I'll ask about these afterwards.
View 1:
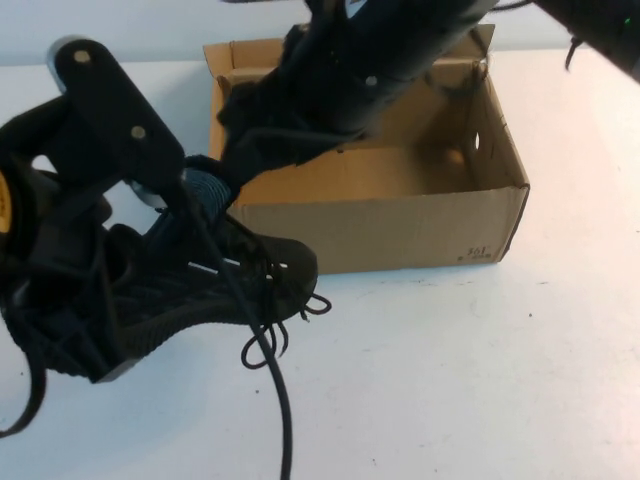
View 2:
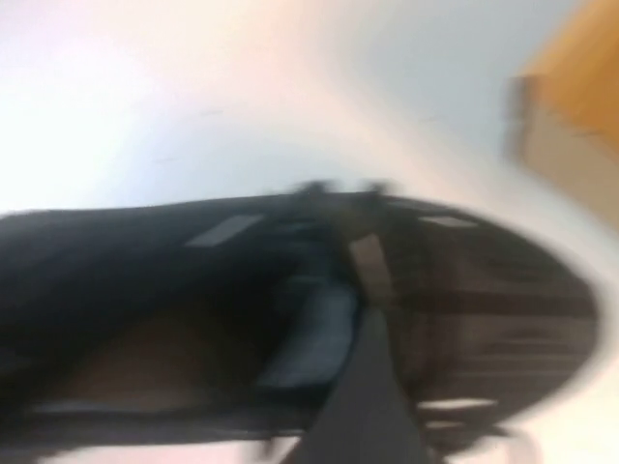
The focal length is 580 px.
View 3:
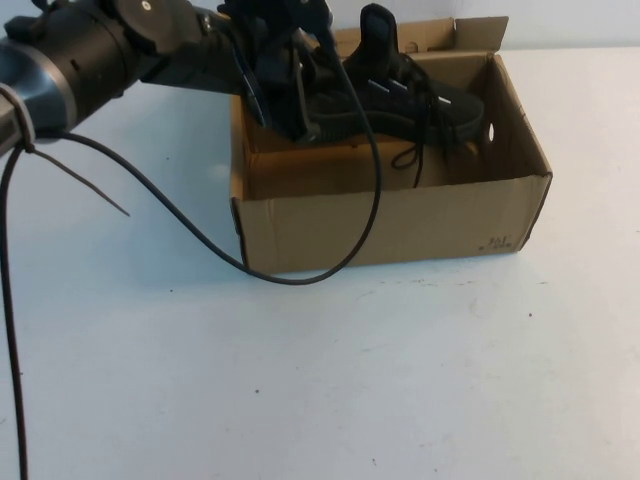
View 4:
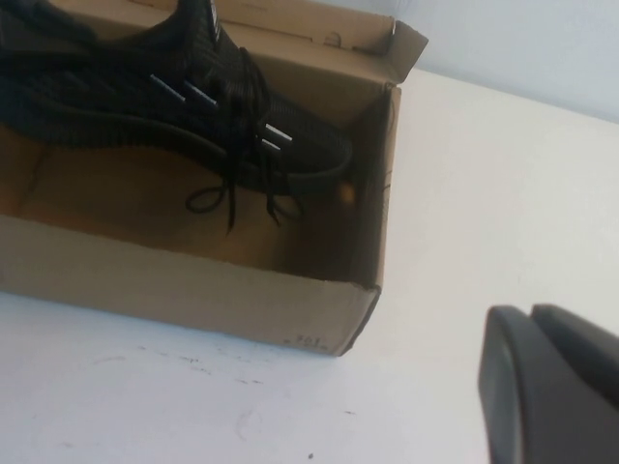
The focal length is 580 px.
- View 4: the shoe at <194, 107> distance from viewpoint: 39 centimetres.
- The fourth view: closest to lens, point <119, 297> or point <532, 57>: Point <119, 297>.
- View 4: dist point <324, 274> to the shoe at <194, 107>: 22 centimetres.
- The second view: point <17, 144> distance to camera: 54 centimetres.
